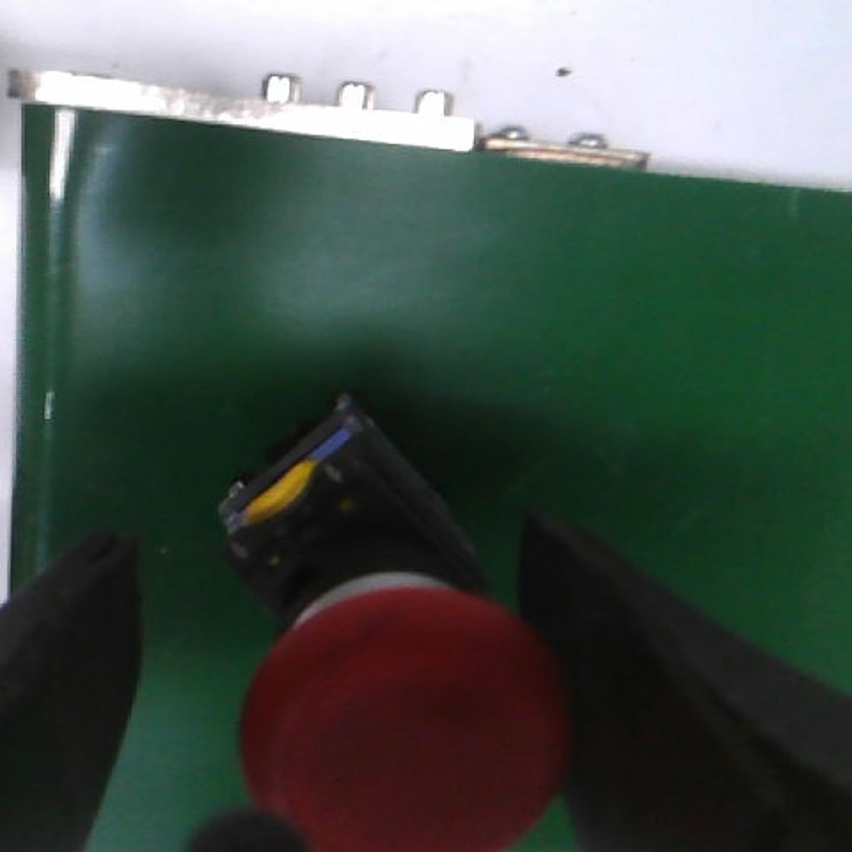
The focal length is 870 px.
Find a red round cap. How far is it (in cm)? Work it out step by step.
Location: (405, 723)
Edges: (244, 719), (567, 719)
Span in the image = 567 - 244 = 323 px
Real span: about 3.8 cm
Depth = focal length * real span / span in the image = 870 * 3.8 / 323 = 10.2 cm
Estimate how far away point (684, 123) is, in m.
0.228
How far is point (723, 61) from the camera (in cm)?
22.5
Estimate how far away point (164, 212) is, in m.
0.152
